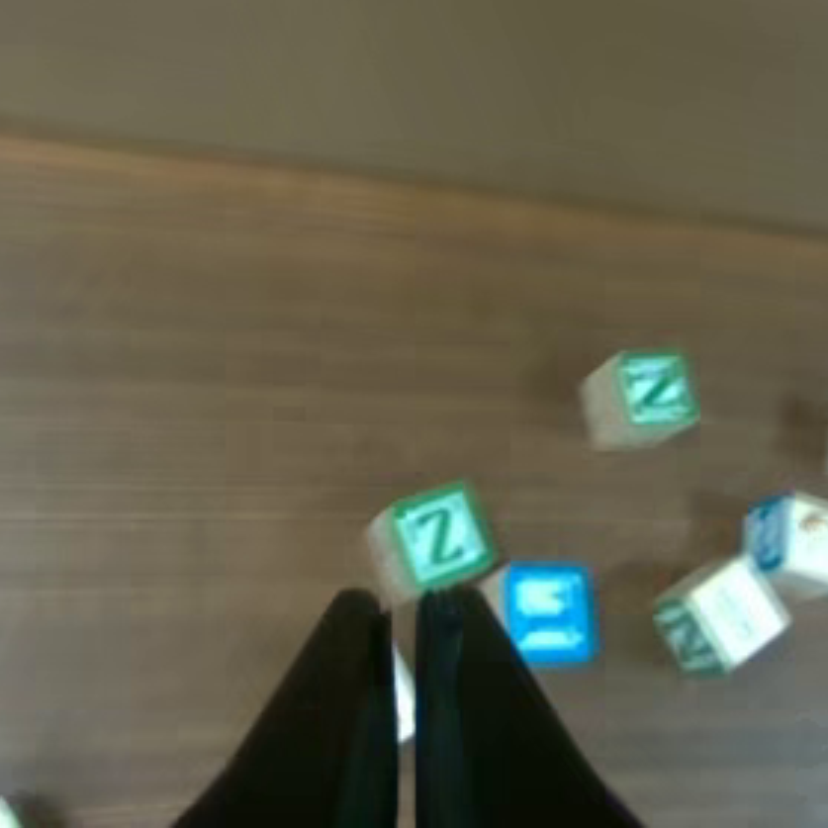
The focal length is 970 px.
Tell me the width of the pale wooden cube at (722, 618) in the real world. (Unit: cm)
4.1 cm.
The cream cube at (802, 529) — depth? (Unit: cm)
36.0 cm.
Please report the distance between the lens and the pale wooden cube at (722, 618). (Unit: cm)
33.8 cm.
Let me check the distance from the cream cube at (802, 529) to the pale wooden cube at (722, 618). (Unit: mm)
50 mm.
